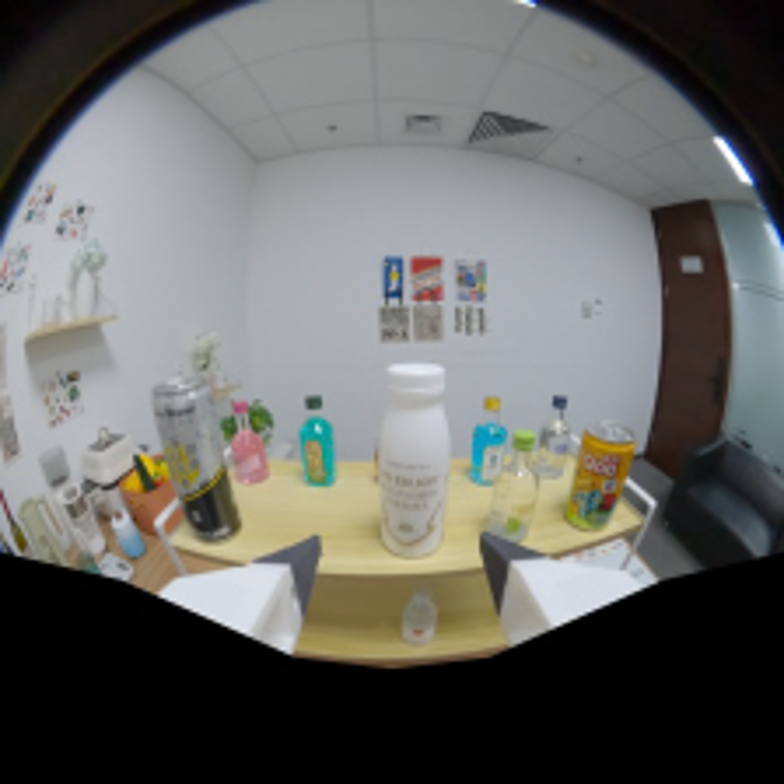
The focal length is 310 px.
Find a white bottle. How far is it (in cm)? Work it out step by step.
Pixel: (414, 449)
Opposite edges: (379, 460), (449, 460)
Size in pixels = 449 - 379 = 70 px
Physical size: about 4.8 cm
Distance = focal length * physical size / size in pixels = 310 * 4.8 / 70 = 21.3 cm
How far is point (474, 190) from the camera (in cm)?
174.8
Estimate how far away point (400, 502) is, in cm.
20.9
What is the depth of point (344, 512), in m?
0.285
